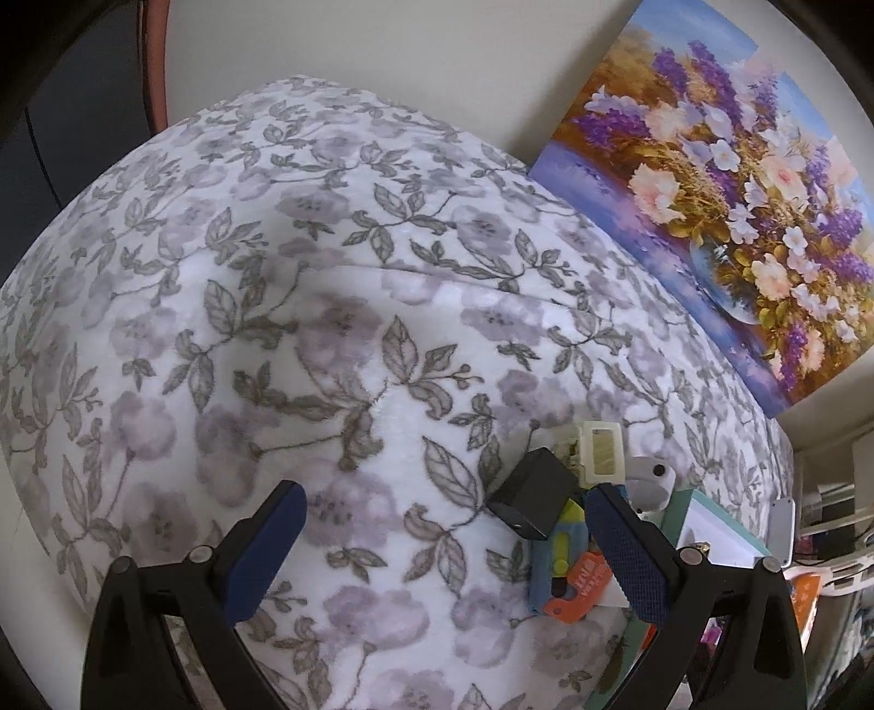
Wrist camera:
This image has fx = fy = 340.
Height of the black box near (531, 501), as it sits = 2.8 cm
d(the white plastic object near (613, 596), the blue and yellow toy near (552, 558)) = 6.6 cm
